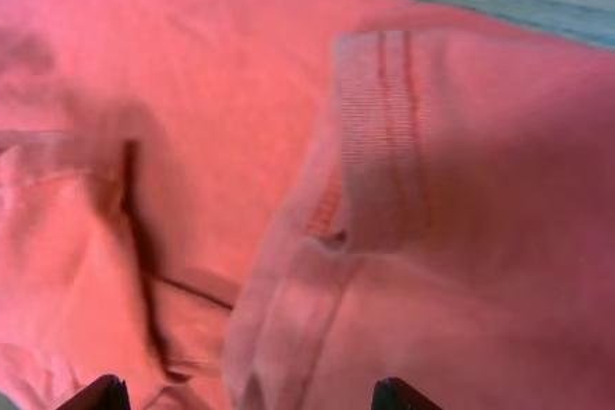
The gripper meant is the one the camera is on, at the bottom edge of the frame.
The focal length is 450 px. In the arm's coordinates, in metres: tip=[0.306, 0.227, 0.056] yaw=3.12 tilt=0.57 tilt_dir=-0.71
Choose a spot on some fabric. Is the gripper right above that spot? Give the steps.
Fabric: at (477, 265)
Going straight down, the gripper lands at: (314, 343)
Offset right in the image ≈ 0.042 m
Offset up in the image ≈ 0.025 m
Image right, in the arm's axes = (cos(yaw), sin(yaw)) = (cos(3.12), sin(3.12)) = (-1.000, 0.022)
Image up, in the arm's axes = (-sin(yaw), cos(yaw)) = (-0.022, -1.000)
Move = offset right × image right + offset up × image up = 0.042 × (-1.000, 0.022) + 0.025 × (-0.022, -1.000) = (-0.043, -0.024) m
Target = tip + move = (0.306, 0.227) + (-0.043, -0.024) = (0.263, 0.203) m
Distance to move = √((-0.043)² + (-0.024)²) = 0.049 m
Lined up (within 0.02 m)? 0.049 ≥ 0.02, so no
